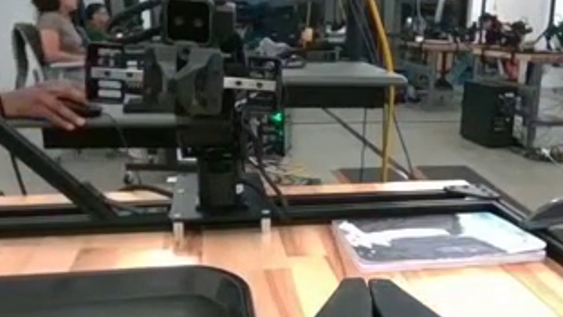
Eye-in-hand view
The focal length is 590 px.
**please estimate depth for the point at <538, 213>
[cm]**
Somewhere near 67.8 centimetres.

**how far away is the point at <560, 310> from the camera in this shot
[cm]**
Somewhere near 51.2 centimetres.

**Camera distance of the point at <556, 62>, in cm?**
Around 471.3 centimetres.

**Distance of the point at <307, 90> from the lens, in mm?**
It's roughly 1191 millimetres from the lens.

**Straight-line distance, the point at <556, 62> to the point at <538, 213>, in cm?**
456.5 centimetres

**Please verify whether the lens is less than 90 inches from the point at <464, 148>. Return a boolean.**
false

